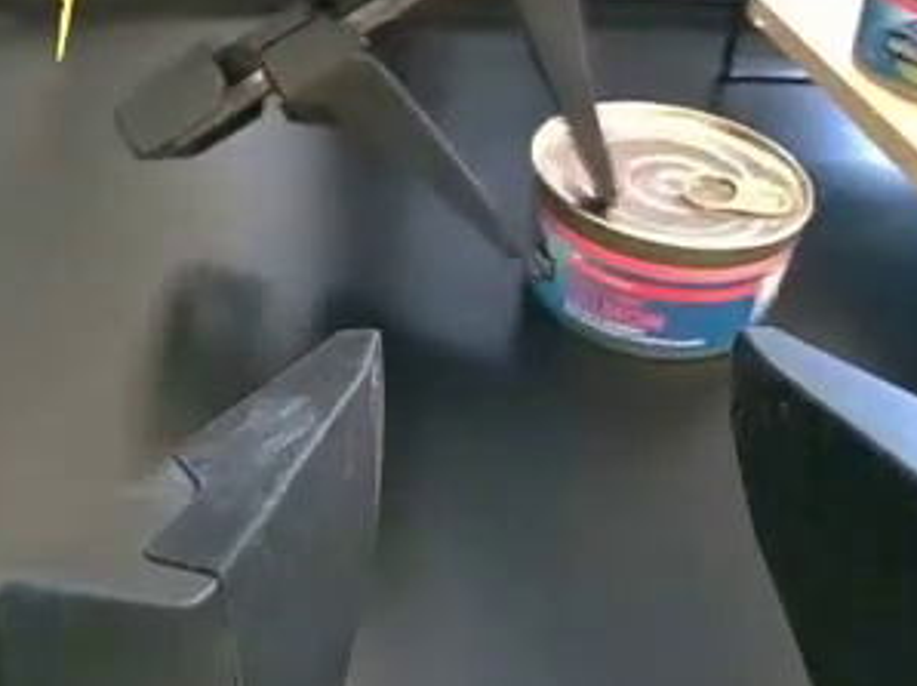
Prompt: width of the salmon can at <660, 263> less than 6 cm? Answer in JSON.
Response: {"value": false}

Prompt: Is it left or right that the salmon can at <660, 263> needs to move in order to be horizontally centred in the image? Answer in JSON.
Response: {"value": "left"}

